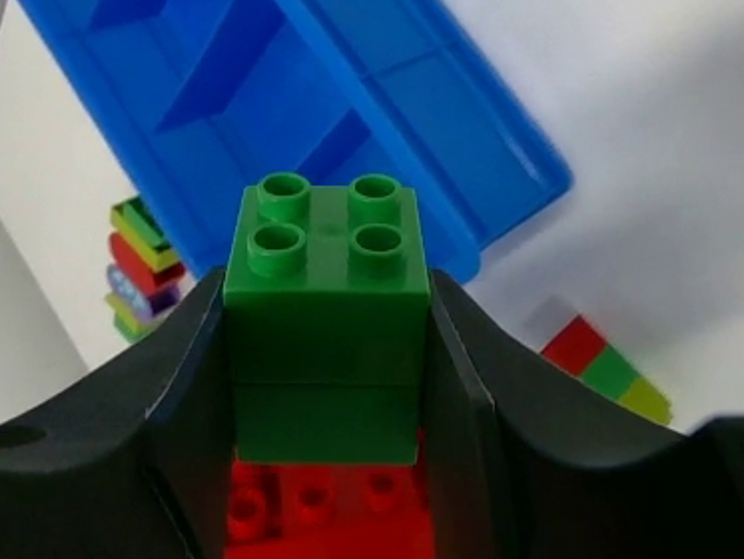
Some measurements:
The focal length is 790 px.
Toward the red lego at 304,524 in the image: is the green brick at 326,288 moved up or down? down
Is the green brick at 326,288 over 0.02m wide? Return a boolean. true
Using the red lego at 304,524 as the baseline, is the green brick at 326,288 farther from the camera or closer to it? closer
